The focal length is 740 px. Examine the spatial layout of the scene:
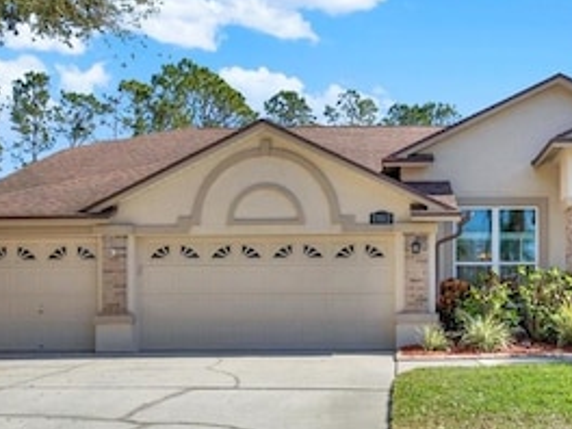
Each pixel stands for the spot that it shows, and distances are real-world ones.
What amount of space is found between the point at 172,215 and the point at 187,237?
1.77ft

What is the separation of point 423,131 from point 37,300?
36.3ft

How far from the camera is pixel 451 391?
8.52m

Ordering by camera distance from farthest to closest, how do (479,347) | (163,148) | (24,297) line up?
(163,148) > (24,297) > (479,347)

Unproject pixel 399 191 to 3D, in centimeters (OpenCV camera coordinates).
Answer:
(229, -44, 1481)

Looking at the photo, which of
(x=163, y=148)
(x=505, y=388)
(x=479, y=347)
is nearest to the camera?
(x=505, y=388)

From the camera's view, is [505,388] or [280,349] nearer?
[505,388]

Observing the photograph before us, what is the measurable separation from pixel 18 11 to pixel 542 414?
10144mm

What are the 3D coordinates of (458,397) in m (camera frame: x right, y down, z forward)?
(1.95, 2.08, 8.13)

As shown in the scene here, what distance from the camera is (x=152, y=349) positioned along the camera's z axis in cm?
1543

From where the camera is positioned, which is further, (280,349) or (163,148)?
(163,148)

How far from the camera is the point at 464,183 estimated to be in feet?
54.8

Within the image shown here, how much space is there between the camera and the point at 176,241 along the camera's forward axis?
15824mm

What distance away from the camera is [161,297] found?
621 inches

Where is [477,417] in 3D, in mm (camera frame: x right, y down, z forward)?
(1944, 2055, 7217)

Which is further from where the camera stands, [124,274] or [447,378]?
[124,274]

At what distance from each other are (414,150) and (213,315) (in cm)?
579

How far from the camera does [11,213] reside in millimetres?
16550

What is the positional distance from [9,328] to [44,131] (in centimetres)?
3554

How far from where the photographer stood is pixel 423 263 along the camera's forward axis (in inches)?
583

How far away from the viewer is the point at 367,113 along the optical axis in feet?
178

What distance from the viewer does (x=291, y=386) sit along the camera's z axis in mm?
10114

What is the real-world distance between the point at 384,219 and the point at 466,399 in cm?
717
